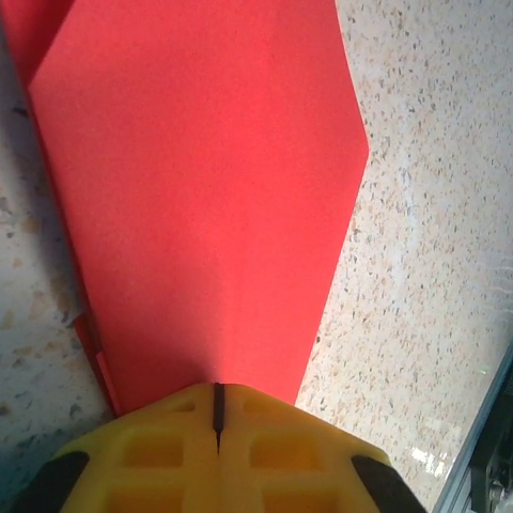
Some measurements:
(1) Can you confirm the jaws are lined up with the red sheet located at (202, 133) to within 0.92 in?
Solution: no
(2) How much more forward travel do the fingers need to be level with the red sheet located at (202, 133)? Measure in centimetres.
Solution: 1.4 cm
